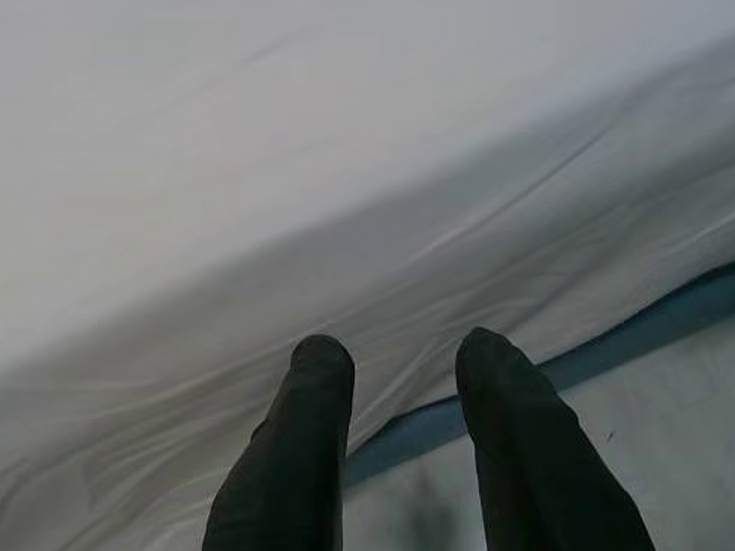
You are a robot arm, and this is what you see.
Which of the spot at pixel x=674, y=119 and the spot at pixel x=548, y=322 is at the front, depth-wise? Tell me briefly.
Should be the spot at pixel x=674, y=119.
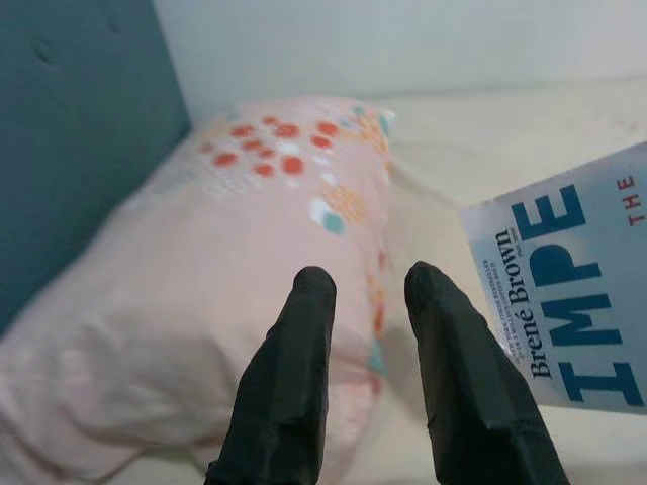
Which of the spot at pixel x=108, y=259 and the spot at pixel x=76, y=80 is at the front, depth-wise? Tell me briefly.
Should be the spot at pixel x=108, y=259.
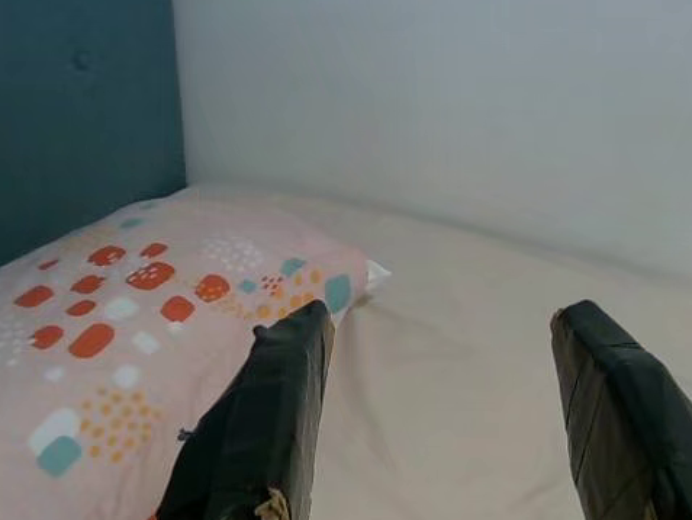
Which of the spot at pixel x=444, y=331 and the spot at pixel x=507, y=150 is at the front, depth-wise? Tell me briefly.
Should be the spot at pixel x=444, y=331.
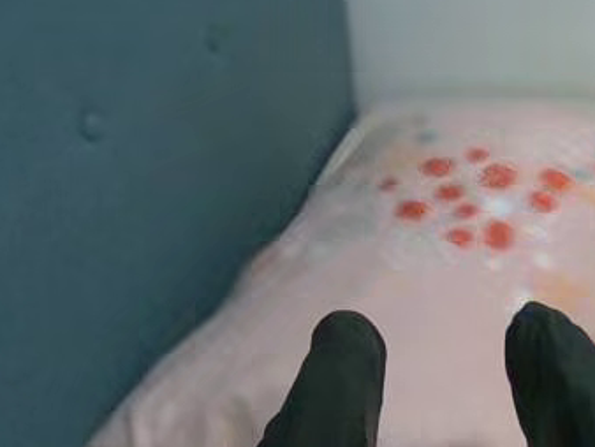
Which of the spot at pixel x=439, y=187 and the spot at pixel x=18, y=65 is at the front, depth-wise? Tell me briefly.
Should be the spot at pixel x=18, y=65.
